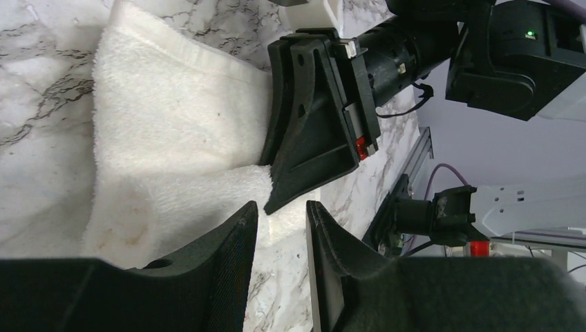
Prompt: I'm trying to figure out how much farther back the spot at column 479, row 232 is than the spot at column 264, row 255. Any idea?
Response: 15.9cm

Prompt: Please tell me the depth of the spot at column 529, row 64 as seen from the camera.
Response: 20.6cm

Prompt: Can you tell how far the spot at column 448, row 28 is from the camera?
Response: 23.2cm

Prompt: What margin of depth does the spot at column 474, row 50 have over the spot at column 78, row 57?
Response: 5.3cm

Prompt: Camera distance of the spot at column 90, row 105?
Response: 16.1cm

Prompt: How far off is the spot at column 474, row 50 from the spot at column 448, row 28?
Response: 3.6cm

